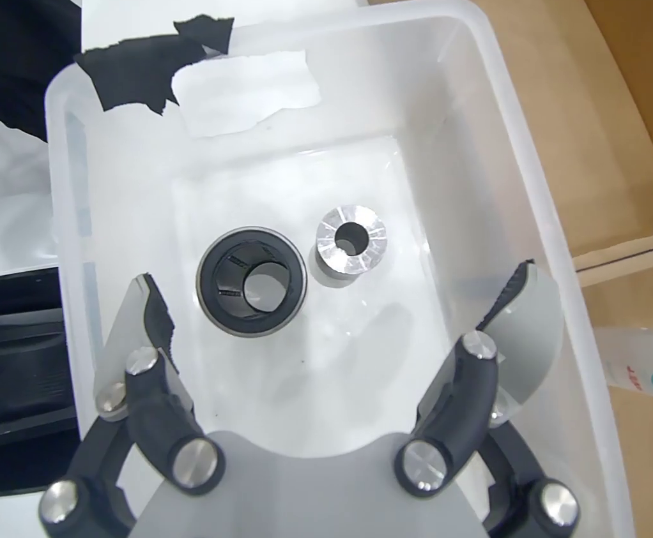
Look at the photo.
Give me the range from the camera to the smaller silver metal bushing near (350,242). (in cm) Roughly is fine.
17
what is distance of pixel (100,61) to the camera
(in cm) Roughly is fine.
12
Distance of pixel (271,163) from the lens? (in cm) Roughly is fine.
22
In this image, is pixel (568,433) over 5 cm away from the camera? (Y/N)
Y
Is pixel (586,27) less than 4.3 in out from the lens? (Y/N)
N
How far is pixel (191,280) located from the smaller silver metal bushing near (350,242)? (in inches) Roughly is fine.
4
